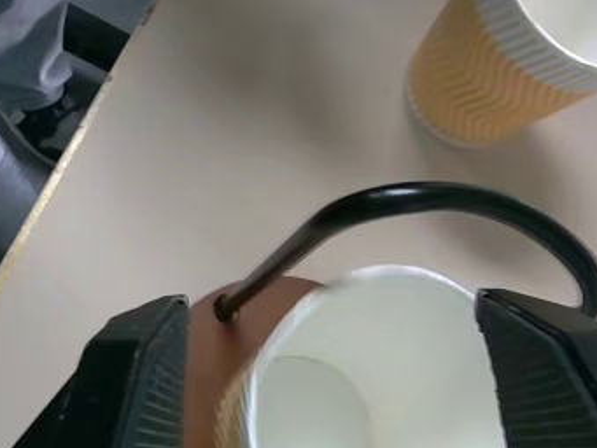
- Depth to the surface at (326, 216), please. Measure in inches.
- about 6.2 in
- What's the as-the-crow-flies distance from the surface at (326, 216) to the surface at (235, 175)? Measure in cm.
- about 11.5 cm
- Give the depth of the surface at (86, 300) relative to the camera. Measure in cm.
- about 23.3 cm
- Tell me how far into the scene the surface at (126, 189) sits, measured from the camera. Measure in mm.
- about 249 mm
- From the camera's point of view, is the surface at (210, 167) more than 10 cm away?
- yes
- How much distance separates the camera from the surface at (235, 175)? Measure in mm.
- about 268 mm
